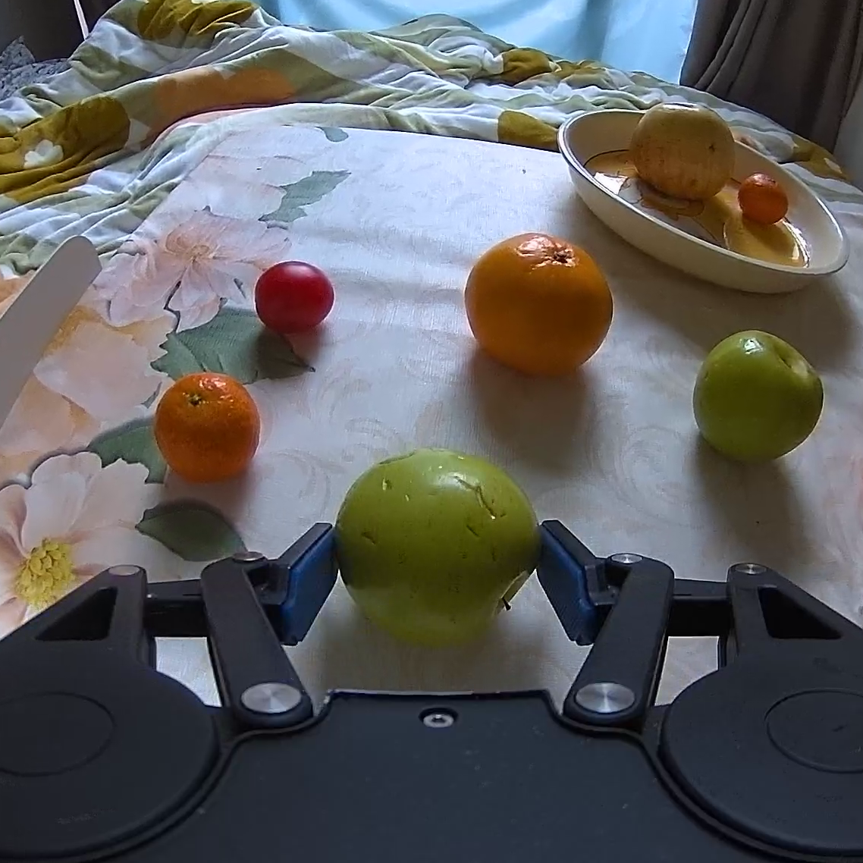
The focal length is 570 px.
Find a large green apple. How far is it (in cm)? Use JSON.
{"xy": [438, 545], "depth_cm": 11.8}
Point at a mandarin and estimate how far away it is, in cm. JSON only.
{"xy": [207, 425], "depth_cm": 16.2}
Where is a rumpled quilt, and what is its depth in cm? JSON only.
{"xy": [59, 105], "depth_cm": 69.6}
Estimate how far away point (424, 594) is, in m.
0.119
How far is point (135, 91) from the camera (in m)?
0.688
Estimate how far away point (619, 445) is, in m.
0.200
